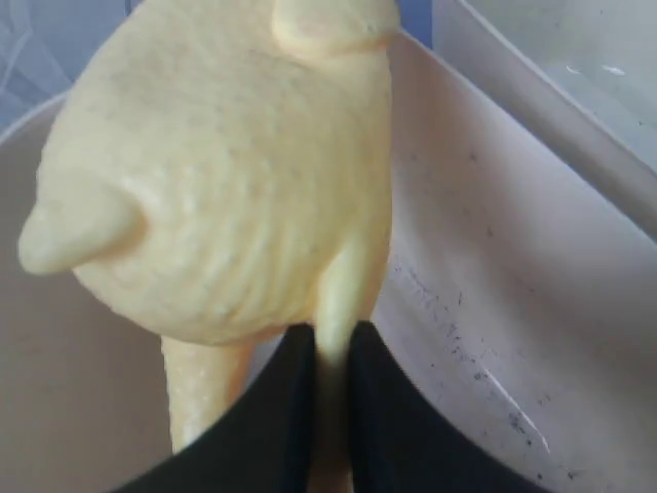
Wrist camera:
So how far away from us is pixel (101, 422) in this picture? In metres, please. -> 0.192 m
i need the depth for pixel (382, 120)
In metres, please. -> 0.107 m
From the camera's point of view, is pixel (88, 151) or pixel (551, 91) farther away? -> Pixel (551, 91)
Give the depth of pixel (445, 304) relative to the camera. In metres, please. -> 0.257 m
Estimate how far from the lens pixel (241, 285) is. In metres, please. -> 0.093 m
